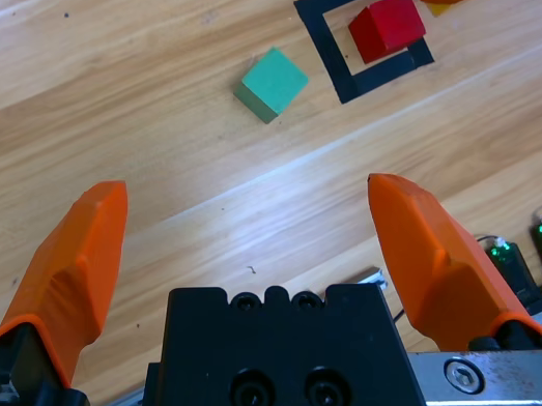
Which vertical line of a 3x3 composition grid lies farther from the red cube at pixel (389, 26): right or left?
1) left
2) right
1)
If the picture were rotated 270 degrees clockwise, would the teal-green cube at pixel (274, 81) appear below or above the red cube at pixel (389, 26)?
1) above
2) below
2)
